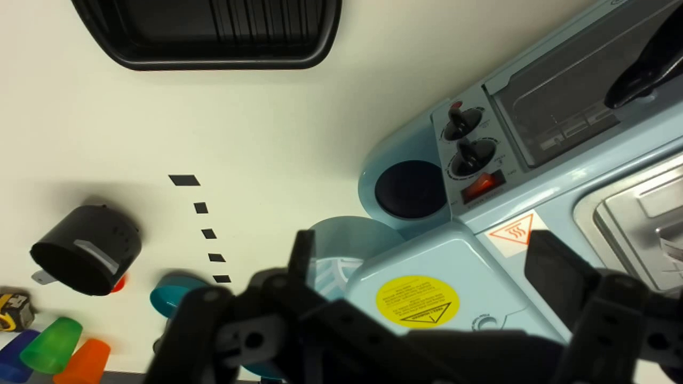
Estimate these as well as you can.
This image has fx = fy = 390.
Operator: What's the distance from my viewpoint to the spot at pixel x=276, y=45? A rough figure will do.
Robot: Roughly 16 inches
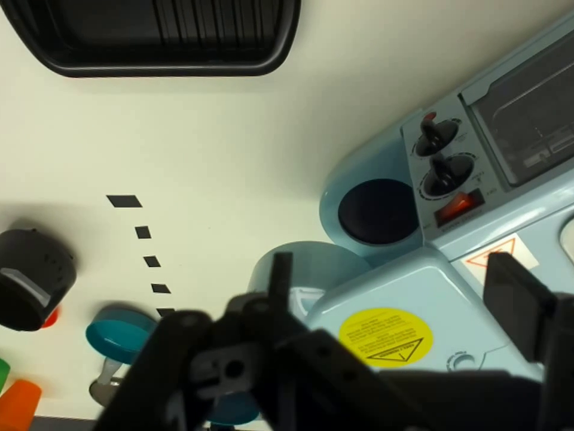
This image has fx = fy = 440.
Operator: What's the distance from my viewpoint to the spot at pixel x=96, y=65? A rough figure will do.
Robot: Roughly 16 inches
